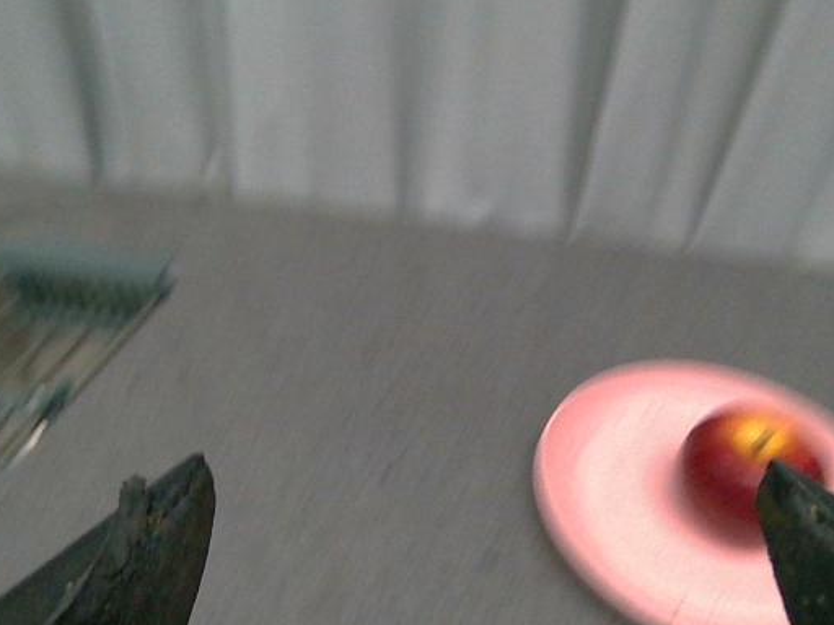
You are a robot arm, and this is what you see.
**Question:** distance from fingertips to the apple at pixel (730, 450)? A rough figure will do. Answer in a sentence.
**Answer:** Distance from the claw tips to the apple at pixel (730, 450) is estimated at 0.32 meters.

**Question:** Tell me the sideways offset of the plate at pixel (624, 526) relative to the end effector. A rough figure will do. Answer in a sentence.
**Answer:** The horizontal offset in the image from the tool tip to the plate at pixel (624, 526) is 0.12 meters to the right.

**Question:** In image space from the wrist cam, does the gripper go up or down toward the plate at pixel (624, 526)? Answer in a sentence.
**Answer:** The gripper, to aim squarely at the plate at pixel (624, 526), must move in the image down.

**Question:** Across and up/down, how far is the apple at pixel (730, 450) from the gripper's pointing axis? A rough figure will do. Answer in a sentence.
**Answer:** It's 0.17 meters to the right and 0.16 meters down in the gripper's frame.

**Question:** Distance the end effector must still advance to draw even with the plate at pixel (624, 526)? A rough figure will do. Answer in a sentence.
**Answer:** Looking down the gripper's axis, the fingertips are behind the plate at pixel (624, 526) by 0.23 meters.

